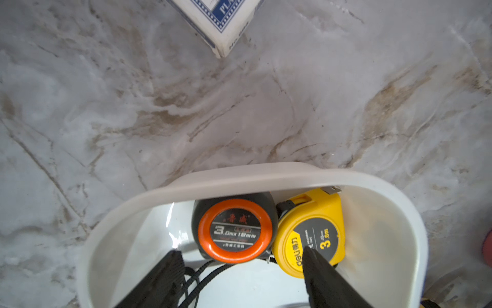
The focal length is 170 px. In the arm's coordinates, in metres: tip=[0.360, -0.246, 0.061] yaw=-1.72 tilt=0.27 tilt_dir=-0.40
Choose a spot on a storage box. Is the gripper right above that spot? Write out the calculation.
Storage box: pixel (219, 19)
Where the gripper would land: (242, 244)
Offset right in the picture ≈ -0.011 m
Offset up in the picture ≈ 0.120 m
Picture right, in the arm's axes = (cos(yaw), sin(yaw)) = (cos(-1.72), sin(-1.72)) = (-0.149, -0.989)
Picture up, in the arm's axes = (-sin(yaw), cos(yaw)) = (0.989, -0.149)
Move = offset right × picture right + offset up × picture up = -0.011 × (-0.149, -0.989) + 0.120 × (0.989, -0.149) = (0.120, -0.007) m
Target = tip + move = (0.360, -0.246) + (0.120, -0.007) = (0.480, -0.253) m
Length of the move = √(0.120² + (-0.007)²) = 0.120 m
Lined up (within 0.02 m)? 0.120 ≥ 0.02, so no
